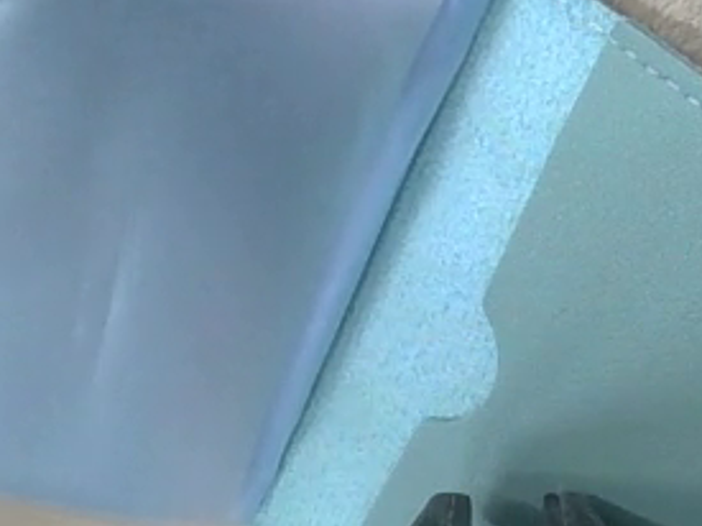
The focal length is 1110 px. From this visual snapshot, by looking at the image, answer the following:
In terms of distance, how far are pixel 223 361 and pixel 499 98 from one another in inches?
1.99

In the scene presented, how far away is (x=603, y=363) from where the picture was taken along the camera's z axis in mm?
135

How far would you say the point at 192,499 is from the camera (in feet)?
0.545

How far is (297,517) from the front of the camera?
17.4 cm

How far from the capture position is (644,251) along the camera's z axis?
0.129 meters

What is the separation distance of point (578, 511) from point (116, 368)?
0.062 meters

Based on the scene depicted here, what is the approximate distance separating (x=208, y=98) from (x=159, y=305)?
28mm

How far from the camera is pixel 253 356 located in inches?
6.04

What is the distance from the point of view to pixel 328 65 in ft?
0.435

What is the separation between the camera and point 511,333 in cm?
14.2

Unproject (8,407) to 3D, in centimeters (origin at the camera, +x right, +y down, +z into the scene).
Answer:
(-4.3, 1.9, 14.9)

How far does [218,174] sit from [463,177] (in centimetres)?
3.0

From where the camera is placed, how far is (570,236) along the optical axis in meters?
0.135

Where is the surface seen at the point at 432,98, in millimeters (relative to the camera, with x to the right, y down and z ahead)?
(10, -20, 138)

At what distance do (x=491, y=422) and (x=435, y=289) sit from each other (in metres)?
0.019

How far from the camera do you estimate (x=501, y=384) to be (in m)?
0.145

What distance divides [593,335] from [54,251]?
0.065 m

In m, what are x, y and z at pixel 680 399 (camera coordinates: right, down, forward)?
(0.040, 0.016, 0.129)
